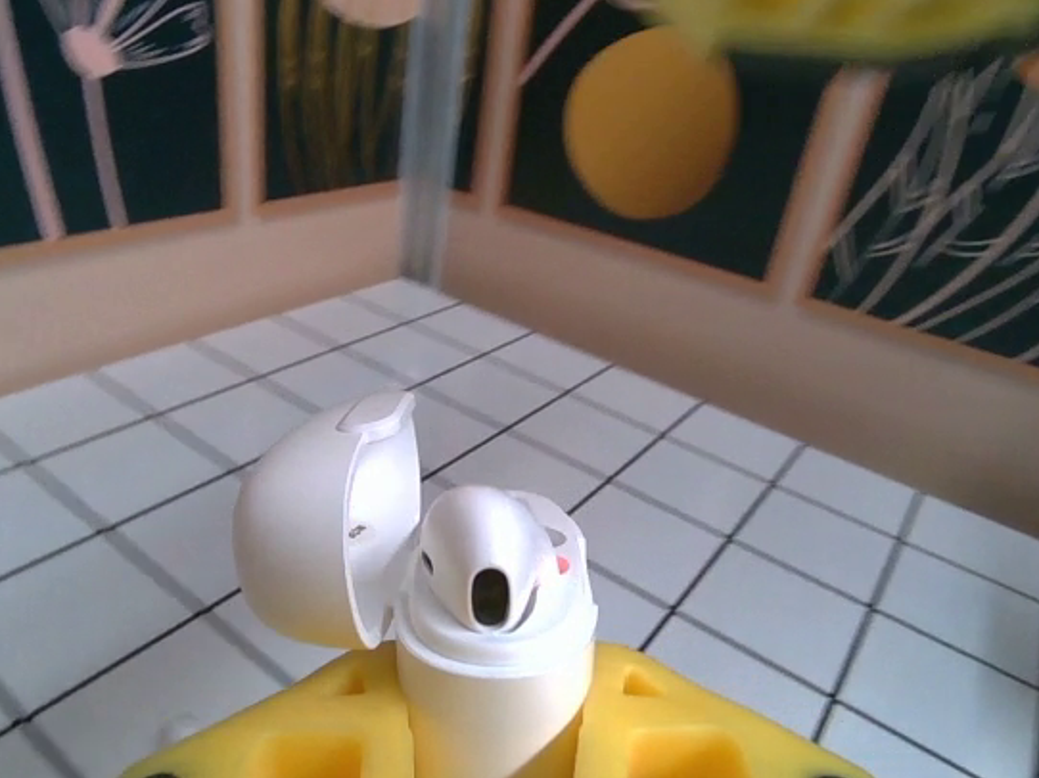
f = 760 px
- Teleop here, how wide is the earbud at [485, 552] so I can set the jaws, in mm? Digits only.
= 13
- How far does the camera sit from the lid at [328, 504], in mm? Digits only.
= 71
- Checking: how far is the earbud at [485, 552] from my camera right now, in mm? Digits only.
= 71
